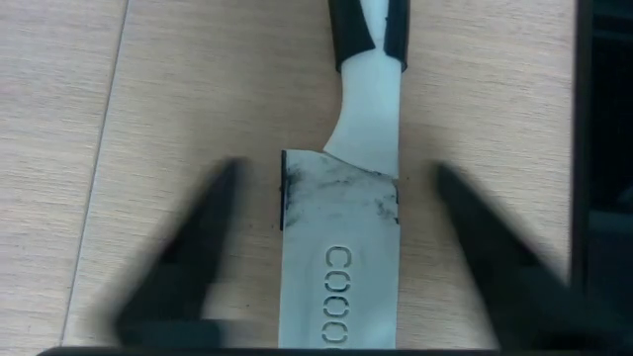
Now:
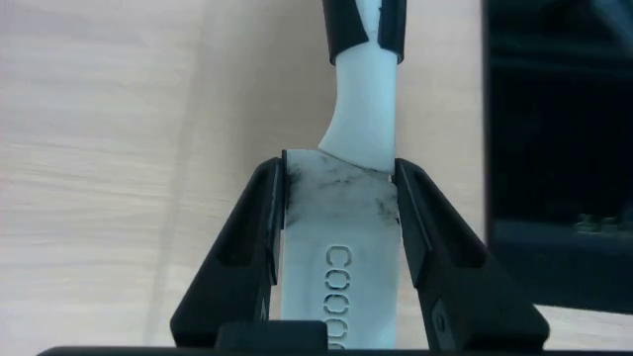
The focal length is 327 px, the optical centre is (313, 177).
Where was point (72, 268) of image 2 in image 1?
out of view
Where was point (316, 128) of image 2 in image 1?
[307, 94]
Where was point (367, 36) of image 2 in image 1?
moved
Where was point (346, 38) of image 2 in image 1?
moved
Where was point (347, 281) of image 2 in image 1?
moved
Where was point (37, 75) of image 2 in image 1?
out of view
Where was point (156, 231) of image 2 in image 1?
[58, 254]
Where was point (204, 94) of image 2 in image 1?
[132, 36]
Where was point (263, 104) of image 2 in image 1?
[226, 55]
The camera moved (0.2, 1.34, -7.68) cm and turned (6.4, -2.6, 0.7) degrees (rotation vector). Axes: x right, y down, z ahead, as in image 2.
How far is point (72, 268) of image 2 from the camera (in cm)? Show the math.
Match in image 1: out of view, so can't triangulate
Depth by eye ≈ 20.9 cm
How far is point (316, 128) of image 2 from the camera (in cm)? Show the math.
Match in image 1: (307, 94)
Lens distortion: small
With the camera's turn undone = (307, 94) rotated by (-6.4, 2.6, -0.7) degrees = (321, 132)
Disparity in x = 321 - 316 = 5 px, too small to triangulate
Depth by eye ≈ 23.1 cm
